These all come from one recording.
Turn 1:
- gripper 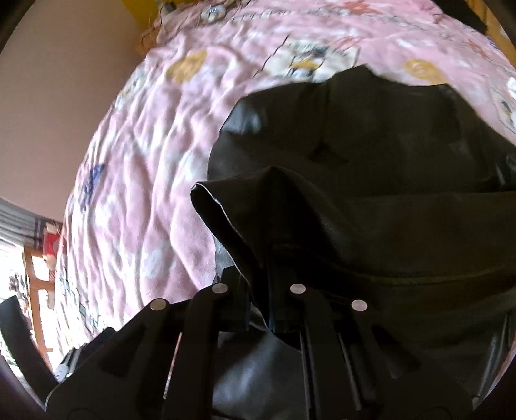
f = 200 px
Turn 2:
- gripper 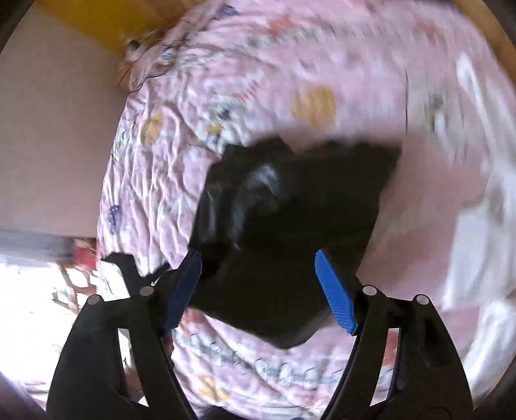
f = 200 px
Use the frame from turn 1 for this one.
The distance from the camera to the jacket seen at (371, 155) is 20 centimetres.
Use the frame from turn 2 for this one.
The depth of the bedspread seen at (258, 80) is 48 centimetres.
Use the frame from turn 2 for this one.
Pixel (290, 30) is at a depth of 47 centimetres.
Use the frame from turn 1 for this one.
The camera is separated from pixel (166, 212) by 26 centimetres.
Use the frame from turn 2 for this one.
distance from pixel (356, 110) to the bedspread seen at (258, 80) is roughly 28 centimetres
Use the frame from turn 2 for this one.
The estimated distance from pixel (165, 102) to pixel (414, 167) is 80 centimetres.
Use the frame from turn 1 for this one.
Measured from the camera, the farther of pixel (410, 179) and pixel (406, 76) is pixel (406, 76).
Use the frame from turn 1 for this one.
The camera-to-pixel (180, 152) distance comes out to 28 centimetres.
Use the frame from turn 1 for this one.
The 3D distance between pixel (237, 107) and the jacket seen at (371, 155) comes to 16 centimetres.
